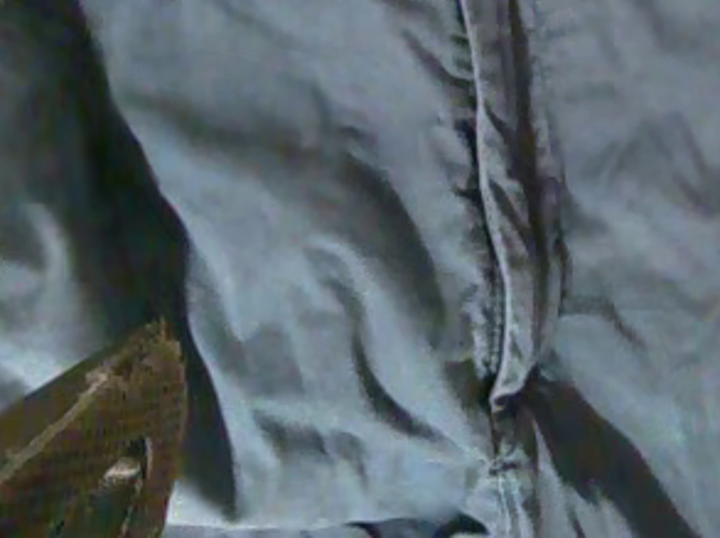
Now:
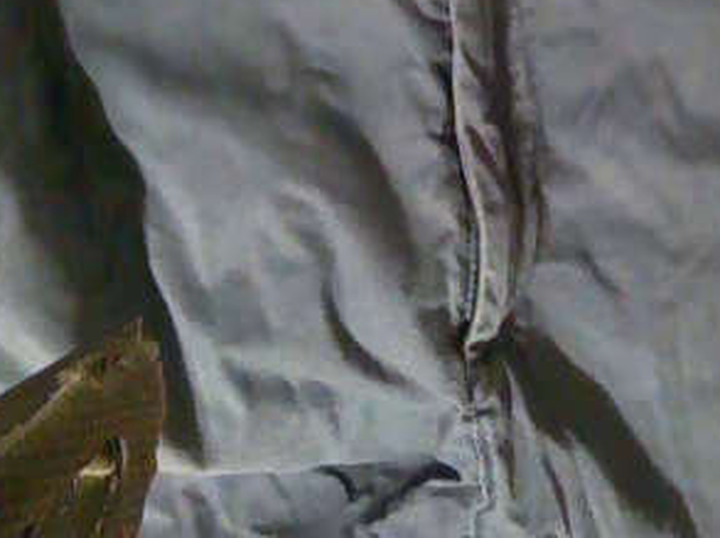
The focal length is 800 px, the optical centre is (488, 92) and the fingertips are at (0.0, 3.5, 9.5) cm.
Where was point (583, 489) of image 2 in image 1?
out of view
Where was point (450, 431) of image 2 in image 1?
[477, 484]
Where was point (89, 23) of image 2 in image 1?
[132, 83]
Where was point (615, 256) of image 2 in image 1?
[638, 309]
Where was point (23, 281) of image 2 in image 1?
[68, 328]
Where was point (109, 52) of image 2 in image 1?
[150, 111]
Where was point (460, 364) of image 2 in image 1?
[486, 417]
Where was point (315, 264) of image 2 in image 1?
[346, 316]
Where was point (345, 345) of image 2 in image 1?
[374, 396]
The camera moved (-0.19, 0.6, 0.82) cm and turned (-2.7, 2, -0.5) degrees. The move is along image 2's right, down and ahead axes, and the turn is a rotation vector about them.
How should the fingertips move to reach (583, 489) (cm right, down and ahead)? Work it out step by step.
Match in image 1: out of view, so can't triangulate
Depth ≈ 26.8 cm
Right of the camera = (x − centre x) × depth / focal length = (583 − 488) × 26.8 / 800 = 3.2 cm
Down from the camera = (y − centre y) × depth / focal length = (489 − 92) × 26.8 / 800 = 13.3 cm
From the fingertips = (right, down, depth) − fingertips = (3.2, 13.3, 26.8) − (0.0, 3.5, 9.5) = (3.2, 9.8, 17.3) cm
Between the fingers? no
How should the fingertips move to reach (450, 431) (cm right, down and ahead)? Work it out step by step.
Match in image 1: (477, 484)
Lens distortion: small
Corrected for the turn = (477, 484) rotated by (2.7, -2, 0.5) degrees = (446, 438)
Disparity in y = 438 − 431 = 7 px, too small to triangulate
Depth ≈ 24.8 cm
Right of the camera = (x − centre x) × depth / focal length = (450 − 488) × 24.8 / 800 = -1.2 cm
Down from the camera = (y − centre y) × depth / focal length = (431 − 92) × 24.8 / 800 = 10.5 cm
From the fingertips = (right, down, depth) − fingertips = (-1.2, 10.5, 24.8) − (0.0, 3.5, 9.5) = (-1.2, 7.0, 15.3) cm
Between the fingers? no
